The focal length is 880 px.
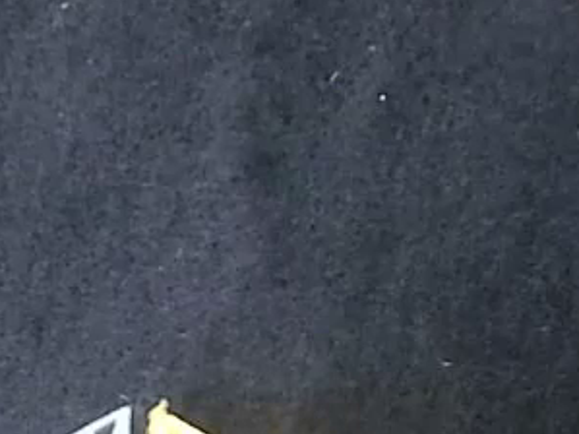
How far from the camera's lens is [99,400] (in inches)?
5.28

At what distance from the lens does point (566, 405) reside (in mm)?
134

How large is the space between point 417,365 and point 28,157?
70mm

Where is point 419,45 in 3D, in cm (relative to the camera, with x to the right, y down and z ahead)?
(2.0, -2.6, 14.4)

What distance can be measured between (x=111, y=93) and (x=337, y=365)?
5.7 cm

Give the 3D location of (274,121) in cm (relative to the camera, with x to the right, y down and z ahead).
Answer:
(-0.3, -1.5, 14.2)

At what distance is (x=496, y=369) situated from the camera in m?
0.135

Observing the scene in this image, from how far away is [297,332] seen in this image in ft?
0.446

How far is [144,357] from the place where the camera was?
5.33 inches

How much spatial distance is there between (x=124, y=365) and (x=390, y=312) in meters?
0.042

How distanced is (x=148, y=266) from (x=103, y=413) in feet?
0.080

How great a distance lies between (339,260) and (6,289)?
0.176 ft

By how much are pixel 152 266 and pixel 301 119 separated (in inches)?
1.30

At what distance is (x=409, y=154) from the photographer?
14.1cm

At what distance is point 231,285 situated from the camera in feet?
0.451

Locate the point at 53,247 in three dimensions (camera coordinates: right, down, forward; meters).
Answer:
(-0.038, 0.005, 0.139)

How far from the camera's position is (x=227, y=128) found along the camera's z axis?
0.142 metres

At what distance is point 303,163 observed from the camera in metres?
0.141
